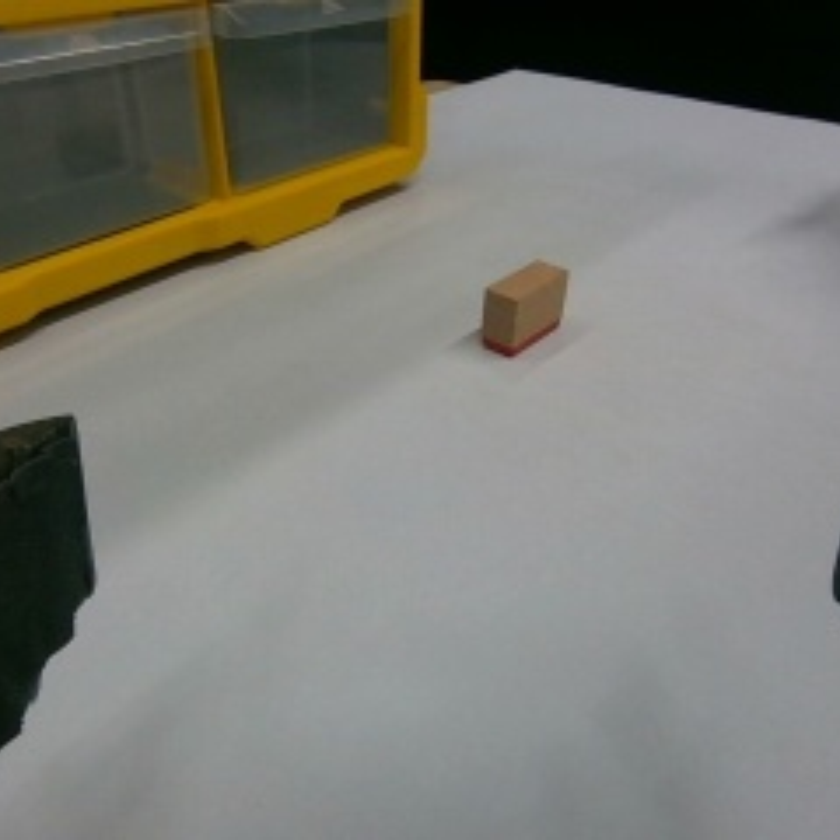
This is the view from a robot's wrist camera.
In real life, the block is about 4.0 centimeters long.
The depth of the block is 28.2 centimeters.
